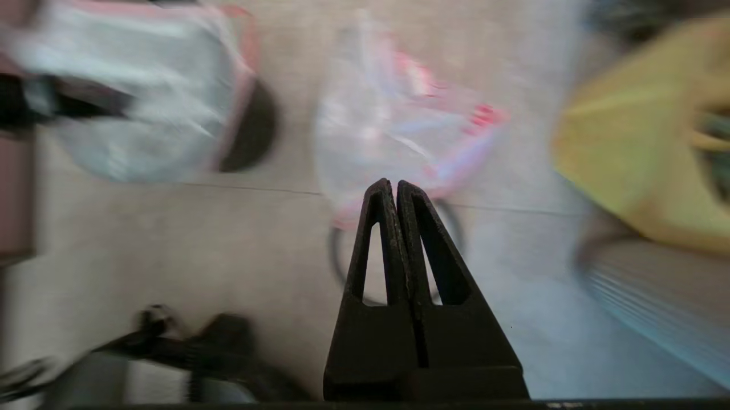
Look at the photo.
Operator: Pick the nearer of the point at [268, 160] and the point at [626, 195].
Robot: point at [626, 195]
Operator: From where this photo was taken, how far away is the point at [304, 62], in inches? Leave out the unit.
Robot: 28.0
Operator: From the camera, how far is the point at [619, 41], in inches? Leave out the unit.
Robot: 24.5
